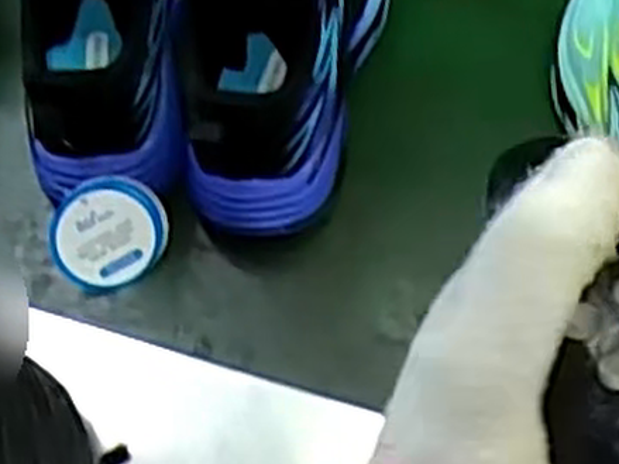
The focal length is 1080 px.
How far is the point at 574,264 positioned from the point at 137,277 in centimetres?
32.4

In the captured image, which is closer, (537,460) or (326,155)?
(537,460)

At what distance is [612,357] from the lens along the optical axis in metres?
0.223

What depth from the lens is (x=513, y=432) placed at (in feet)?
0.712

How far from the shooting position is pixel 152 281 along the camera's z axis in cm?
52.2

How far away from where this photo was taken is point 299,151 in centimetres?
49.2

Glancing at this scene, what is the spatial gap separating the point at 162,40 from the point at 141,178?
0.215 feet

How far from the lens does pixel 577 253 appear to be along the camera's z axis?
225 mm

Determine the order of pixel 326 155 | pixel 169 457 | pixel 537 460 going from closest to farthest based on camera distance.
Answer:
pixel 537 460, pixel 169 457, pixel 326 155

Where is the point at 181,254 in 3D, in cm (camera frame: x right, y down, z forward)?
(-6.1, 1.1, 52.6)

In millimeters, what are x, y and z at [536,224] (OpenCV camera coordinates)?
(48, -1, 226)

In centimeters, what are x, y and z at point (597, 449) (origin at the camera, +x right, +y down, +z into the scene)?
(5.9, 4.5, 21.7)

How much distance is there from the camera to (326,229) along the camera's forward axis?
0.534 meters

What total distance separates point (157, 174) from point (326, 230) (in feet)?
0.280

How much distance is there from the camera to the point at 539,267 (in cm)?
22.3

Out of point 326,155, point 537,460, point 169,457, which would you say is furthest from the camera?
point 326,155

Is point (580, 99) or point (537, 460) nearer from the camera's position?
point (537, 460)

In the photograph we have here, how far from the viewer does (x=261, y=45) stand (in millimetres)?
547

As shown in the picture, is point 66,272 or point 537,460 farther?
point 66,272

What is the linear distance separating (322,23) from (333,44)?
19mm

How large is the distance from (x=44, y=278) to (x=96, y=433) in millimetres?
103

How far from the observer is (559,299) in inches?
8.78
